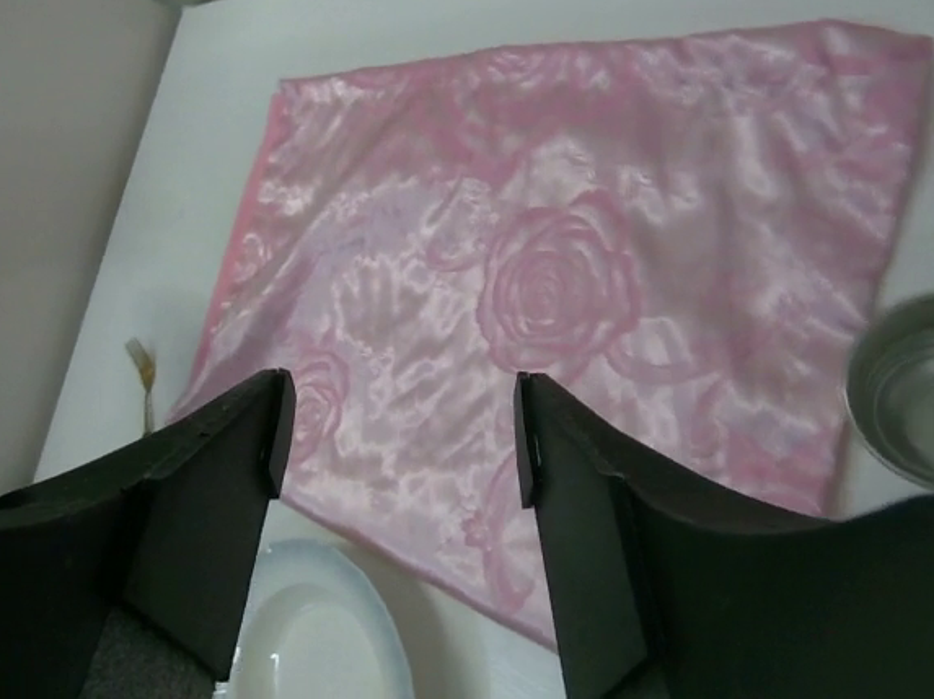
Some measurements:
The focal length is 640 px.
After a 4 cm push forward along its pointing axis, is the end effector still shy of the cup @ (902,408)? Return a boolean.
true
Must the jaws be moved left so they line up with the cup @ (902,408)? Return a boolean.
false
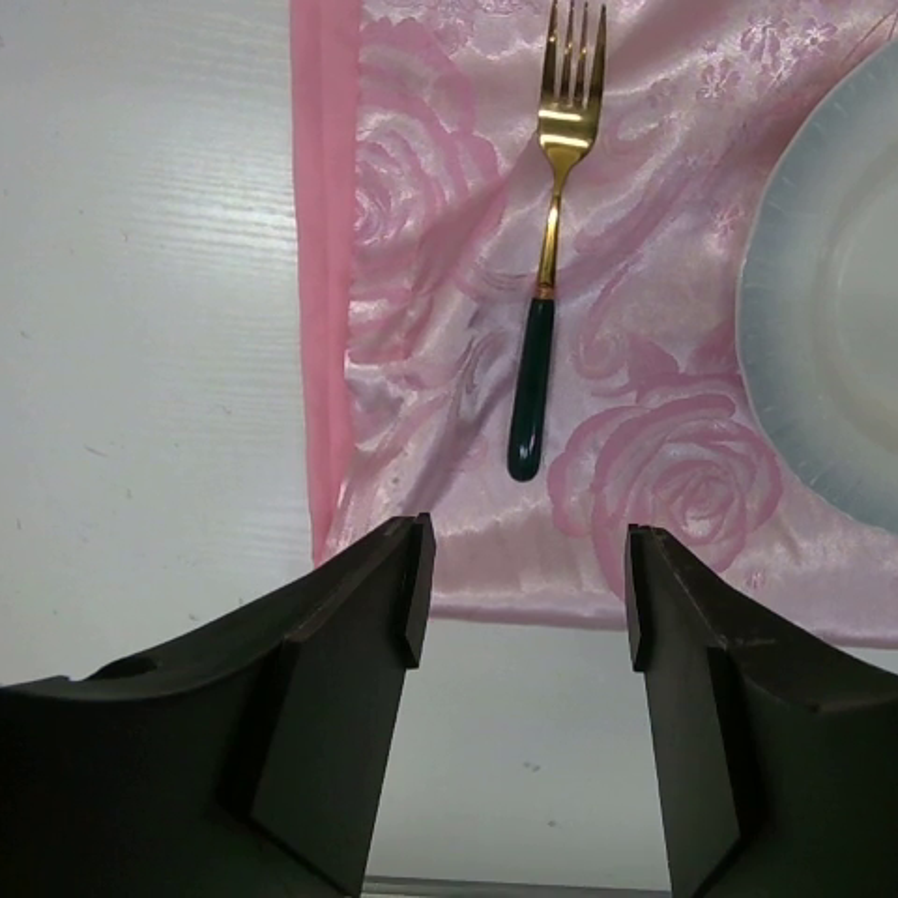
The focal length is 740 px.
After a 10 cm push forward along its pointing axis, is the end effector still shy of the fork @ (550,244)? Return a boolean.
true
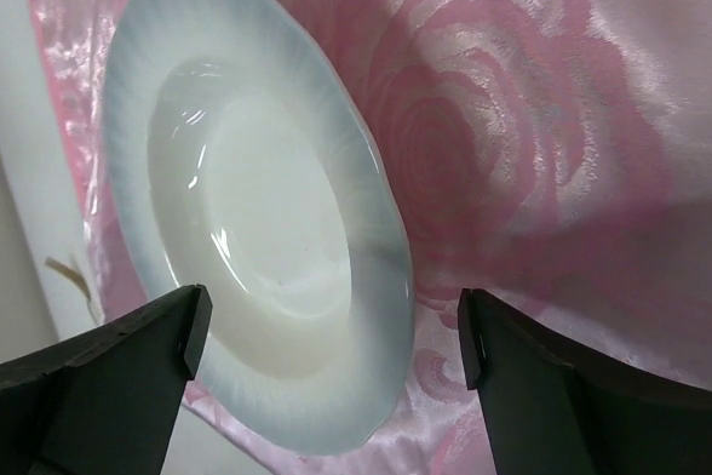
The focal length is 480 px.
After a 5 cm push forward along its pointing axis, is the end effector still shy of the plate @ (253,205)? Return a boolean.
true
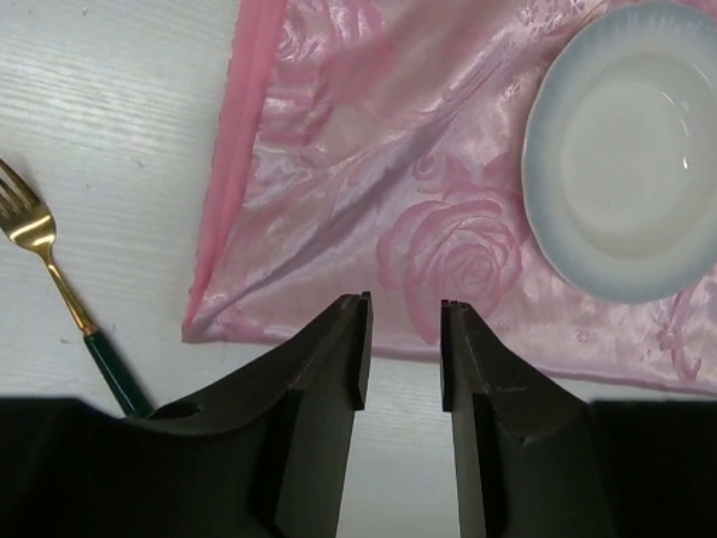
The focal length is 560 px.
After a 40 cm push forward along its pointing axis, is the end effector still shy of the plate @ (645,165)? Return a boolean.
false
